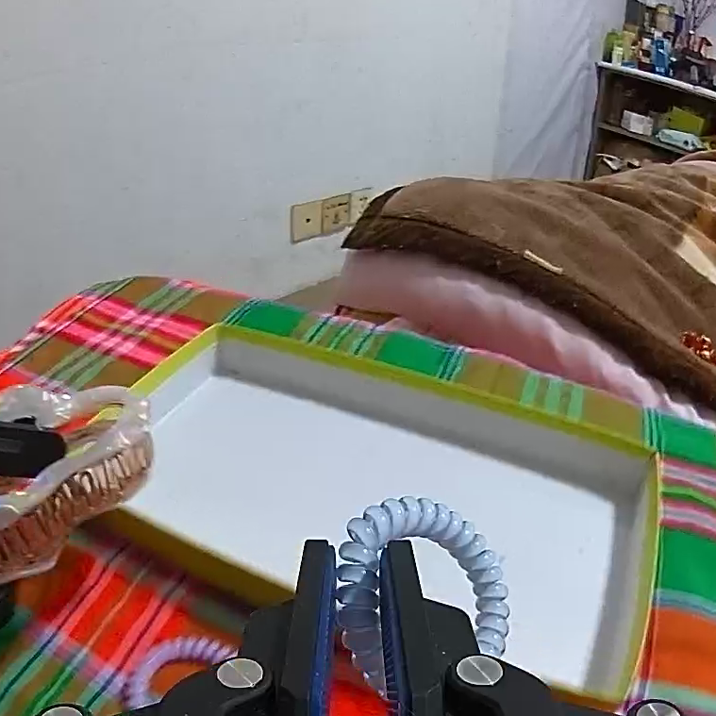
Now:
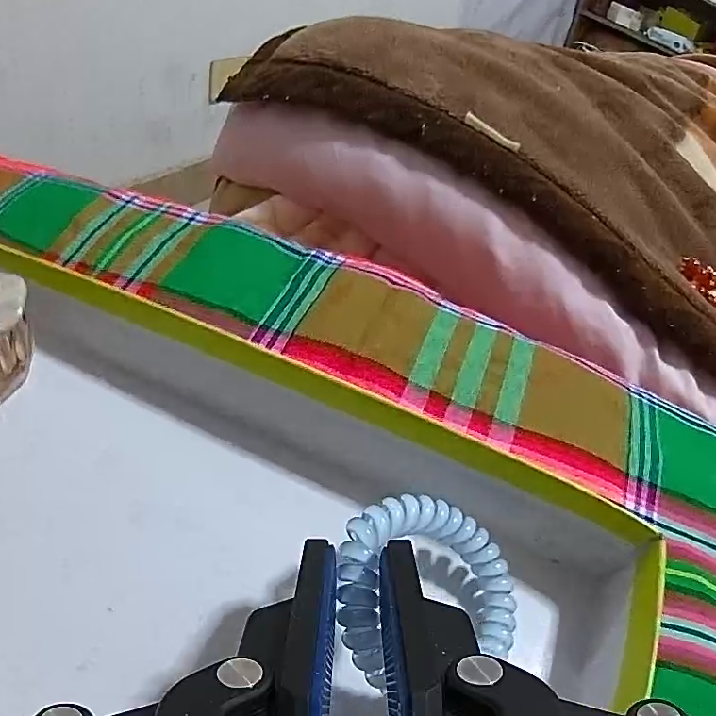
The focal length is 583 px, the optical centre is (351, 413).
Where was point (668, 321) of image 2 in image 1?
[671, 373]
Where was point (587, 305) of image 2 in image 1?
[616, 371]
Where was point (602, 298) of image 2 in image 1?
[626, 365]
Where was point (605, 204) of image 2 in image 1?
[623, 302]
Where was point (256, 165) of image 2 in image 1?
[379, 295]
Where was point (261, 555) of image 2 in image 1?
[463, 484]
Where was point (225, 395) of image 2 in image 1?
[431, 413]
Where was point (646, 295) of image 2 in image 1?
[655, 358]
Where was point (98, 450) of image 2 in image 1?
[363, 445]
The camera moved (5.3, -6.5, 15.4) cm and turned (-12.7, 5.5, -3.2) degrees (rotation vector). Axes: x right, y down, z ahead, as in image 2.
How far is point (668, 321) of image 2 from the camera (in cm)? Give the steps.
Same point in image 1: (671, 373)
Lens distortion: too large to triangulate
Estimated depth ≈ 29.6 cm
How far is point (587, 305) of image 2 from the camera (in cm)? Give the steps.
Same point in image 1: (616, 371)
Lens distortion: too large to triangulate
Estimated depth ≈ 30.4 cm
